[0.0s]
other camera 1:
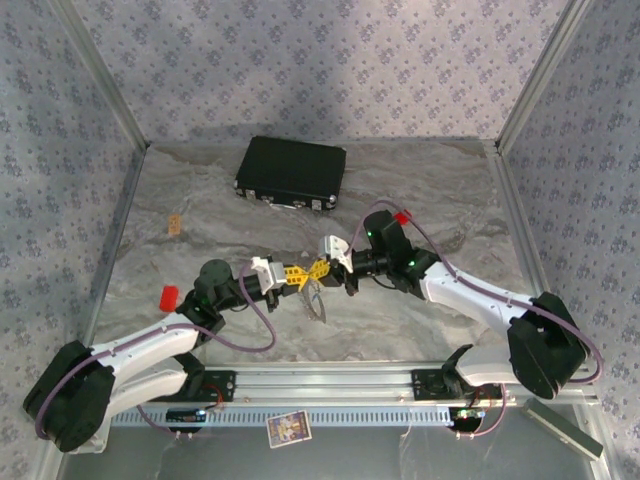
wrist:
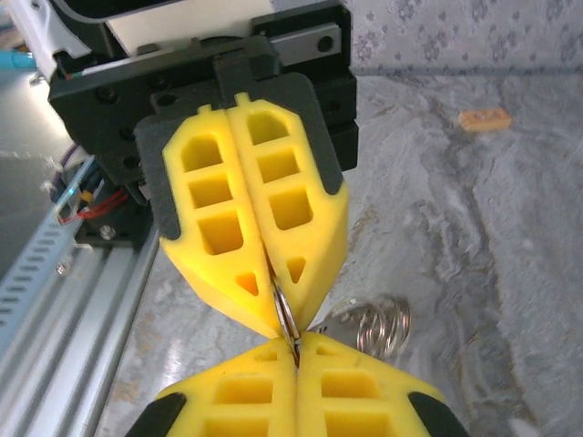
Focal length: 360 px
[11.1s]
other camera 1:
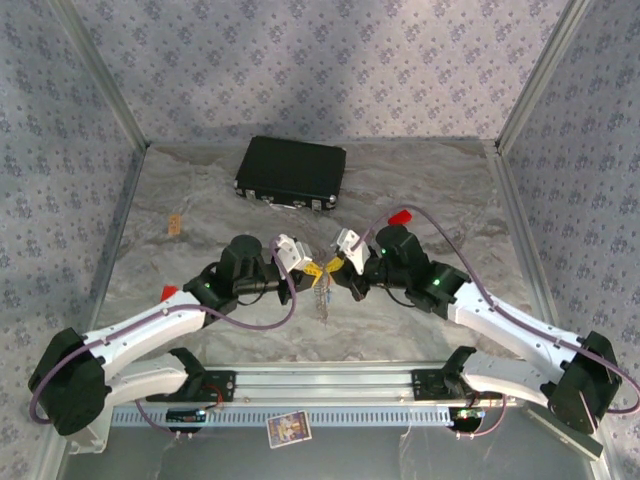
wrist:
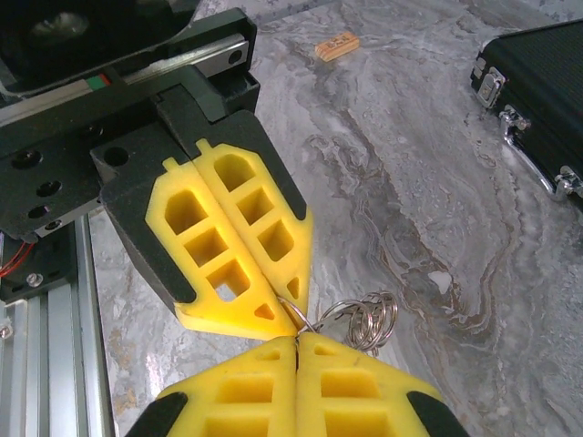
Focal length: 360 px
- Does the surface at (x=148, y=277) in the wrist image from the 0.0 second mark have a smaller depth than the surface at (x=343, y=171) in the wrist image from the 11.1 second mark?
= yep
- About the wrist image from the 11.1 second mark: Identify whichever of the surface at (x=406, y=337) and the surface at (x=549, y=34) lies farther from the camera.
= surface at (x=549, y=34)
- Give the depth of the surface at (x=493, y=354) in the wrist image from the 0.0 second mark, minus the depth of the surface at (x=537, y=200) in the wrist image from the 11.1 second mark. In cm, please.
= -7.6
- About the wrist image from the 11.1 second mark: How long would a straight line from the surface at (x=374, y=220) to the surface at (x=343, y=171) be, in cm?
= 7.3
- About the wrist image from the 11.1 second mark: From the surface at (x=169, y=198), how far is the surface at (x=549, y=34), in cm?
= 47.9
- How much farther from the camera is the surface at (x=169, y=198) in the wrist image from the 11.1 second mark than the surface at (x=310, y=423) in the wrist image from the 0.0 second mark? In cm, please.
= 4.1
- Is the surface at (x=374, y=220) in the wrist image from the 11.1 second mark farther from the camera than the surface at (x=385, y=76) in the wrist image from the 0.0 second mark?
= nope
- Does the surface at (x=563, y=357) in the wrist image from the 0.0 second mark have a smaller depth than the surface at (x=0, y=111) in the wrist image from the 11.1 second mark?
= nope
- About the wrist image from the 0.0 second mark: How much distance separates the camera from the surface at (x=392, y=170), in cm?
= 42.5
